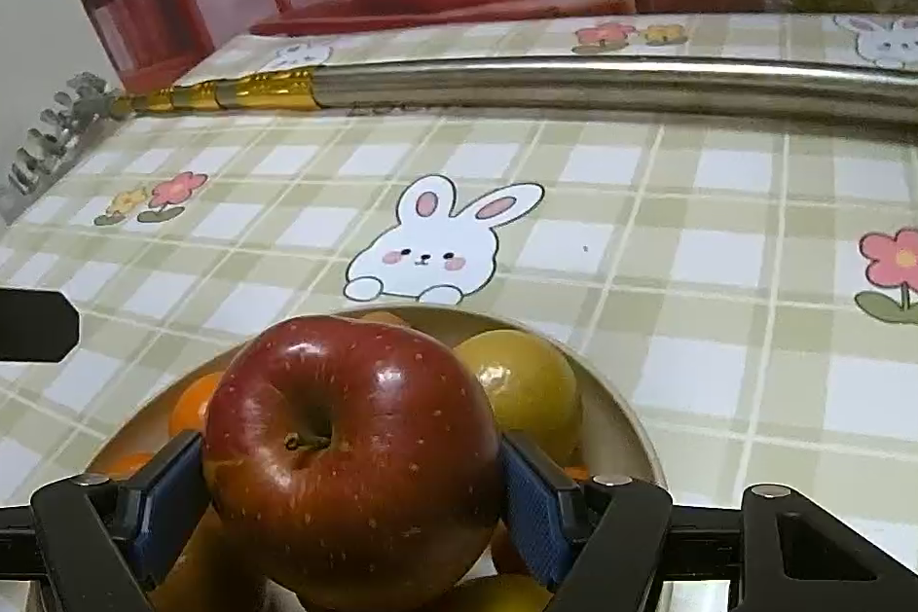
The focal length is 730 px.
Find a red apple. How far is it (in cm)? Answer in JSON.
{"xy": [350, 460], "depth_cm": 11.7}
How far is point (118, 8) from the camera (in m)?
0.923
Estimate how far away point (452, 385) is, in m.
0.124
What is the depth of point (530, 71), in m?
0.389
